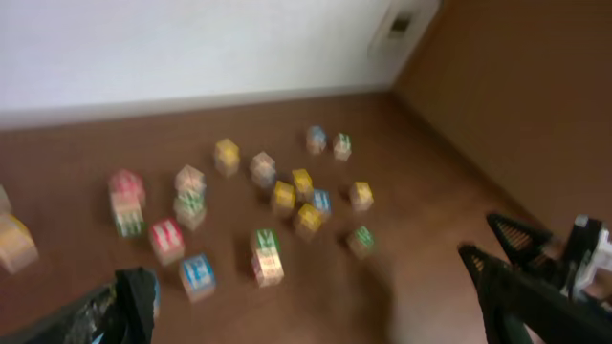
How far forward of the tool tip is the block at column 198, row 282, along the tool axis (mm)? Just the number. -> 208
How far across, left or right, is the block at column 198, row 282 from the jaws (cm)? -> left 13
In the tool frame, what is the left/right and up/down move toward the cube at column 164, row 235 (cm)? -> left 18 and down 17
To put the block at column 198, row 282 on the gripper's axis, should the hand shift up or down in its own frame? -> down
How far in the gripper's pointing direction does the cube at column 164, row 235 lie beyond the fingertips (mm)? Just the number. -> 249
